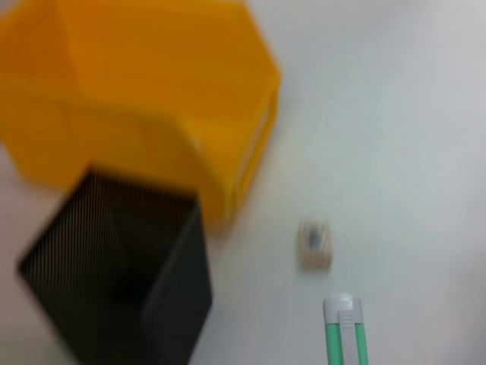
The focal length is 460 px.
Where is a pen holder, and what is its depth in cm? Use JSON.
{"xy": [122, 265], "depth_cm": 32.2}
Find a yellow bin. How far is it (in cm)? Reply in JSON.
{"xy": [153, 99], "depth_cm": 45.9}
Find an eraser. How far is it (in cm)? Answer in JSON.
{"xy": [315, 243], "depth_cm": 34.8}
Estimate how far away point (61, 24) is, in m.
0.429
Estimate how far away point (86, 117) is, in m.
0.321
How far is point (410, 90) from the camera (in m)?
0.483
